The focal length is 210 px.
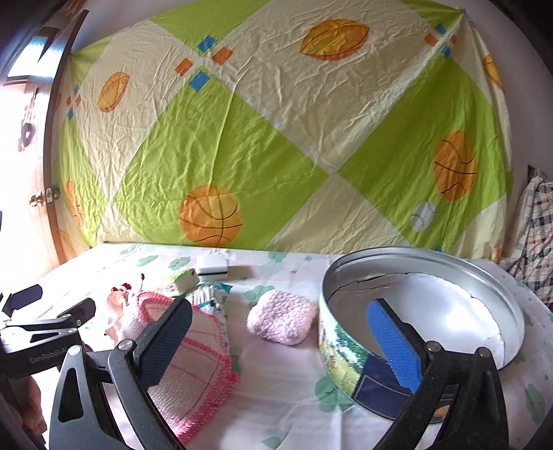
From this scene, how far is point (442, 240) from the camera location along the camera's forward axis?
1.285ft

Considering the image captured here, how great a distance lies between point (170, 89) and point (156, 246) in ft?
1.280

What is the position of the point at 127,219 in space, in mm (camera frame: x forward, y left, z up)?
(463, 405, 49)

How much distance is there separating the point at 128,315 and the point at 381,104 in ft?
1.576

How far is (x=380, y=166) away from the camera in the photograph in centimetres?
37.1

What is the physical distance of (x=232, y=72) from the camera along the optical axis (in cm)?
31.4

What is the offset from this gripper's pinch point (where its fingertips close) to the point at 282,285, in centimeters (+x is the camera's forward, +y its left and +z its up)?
(21.4, -0.4, -4.1)

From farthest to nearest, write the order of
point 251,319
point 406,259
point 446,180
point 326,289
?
1. point 446,180
2. point 406,259
3. point 326,289
4. point 251,319

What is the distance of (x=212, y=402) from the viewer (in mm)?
133

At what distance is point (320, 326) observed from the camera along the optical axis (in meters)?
0.203

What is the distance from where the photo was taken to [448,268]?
268 mm

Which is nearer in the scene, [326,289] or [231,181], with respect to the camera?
[326,289]

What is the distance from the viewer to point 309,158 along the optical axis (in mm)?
367

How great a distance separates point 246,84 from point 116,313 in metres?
0.420

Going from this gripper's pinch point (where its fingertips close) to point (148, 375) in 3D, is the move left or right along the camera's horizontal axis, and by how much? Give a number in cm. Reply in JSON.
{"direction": "left", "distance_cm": 5.3}

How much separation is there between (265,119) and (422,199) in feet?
1.171

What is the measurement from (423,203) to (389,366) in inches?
15.32

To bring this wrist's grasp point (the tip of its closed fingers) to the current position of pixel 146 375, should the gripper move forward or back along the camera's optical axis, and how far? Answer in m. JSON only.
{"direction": "back", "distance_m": 0.072}

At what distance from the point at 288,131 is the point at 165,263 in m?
0.371

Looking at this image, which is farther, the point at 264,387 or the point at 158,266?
the point at 158,266

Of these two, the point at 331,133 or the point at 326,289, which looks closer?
the point at 326,289

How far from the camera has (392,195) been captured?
0.389 meters

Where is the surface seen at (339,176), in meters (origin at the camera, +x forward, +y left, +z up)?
(0.382, -0.115, 0.118)

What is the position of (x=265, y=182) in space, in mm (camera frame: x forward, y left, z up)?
(393, 26, 104)

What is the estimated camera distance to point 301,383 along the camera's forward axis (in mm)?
167

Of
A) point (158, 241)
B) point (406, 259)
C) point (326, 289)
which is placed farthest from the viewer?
point (158, 241)

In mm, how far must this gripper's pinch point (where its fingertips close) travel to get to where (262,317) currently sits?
108
